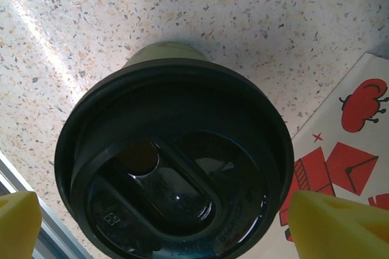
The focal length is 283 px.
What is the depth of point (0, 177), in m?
0.237
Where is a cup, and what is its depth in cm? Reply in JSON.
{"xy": [173, 162], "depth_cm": 9.1}
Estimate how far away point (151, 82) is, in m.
0.090
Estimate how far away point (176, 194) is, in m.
0.097
